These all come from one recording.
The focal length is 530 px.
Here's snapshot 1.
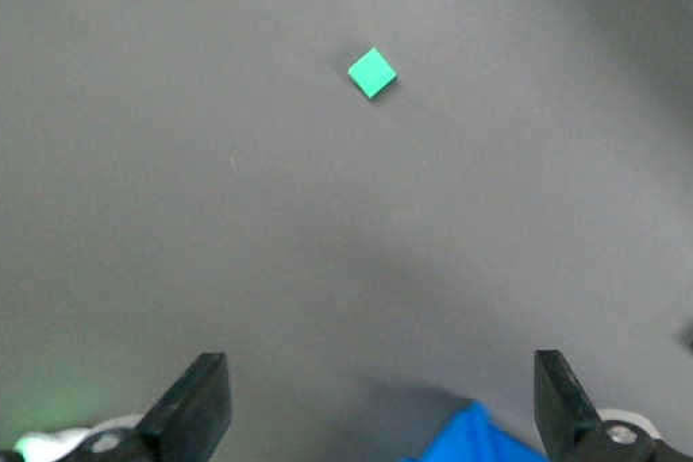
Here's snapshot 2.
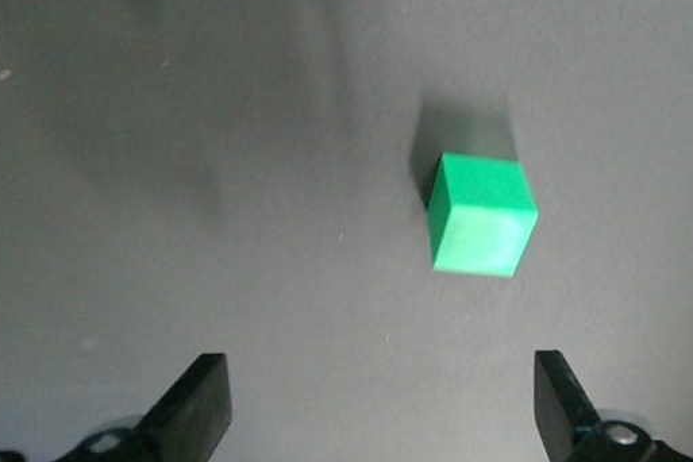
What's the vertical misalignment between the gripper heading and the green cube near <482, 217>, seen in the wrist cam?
Up 4.7 cm.

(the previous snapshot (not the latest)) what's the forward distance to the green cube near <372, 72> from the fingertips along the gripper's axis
38.9 cm.

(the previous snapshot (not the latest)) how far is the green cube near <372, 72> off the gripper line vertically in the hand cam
Up 14.8 cm.

